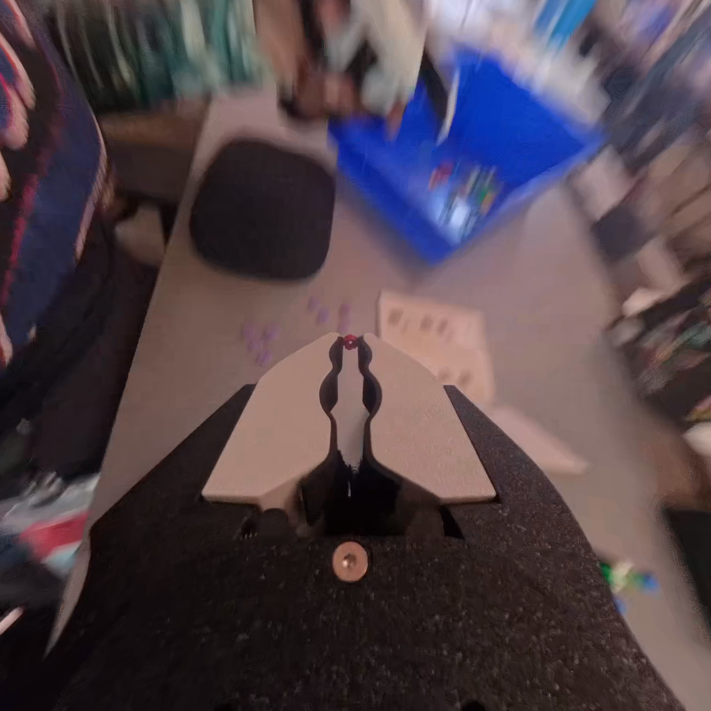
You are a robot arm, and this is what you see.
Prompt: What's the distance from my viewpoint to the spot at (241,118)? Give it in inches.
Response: It's 13.8 inches away.

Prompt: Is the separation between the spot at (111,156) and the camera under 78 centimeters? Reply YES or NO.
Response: YES

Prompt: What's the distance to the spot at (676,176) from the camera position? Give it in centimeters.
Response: I'd estimate 192.1 centimeters.

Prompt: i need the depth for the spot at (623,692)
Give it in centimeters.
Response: About 3.8 centimeters from the camera.

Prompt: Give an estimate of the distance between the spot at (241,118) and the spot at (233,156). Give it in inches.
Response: 3.8 inches or so.

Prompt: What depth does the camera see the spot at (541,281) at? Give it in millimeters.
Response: It's 400 millimeters away.

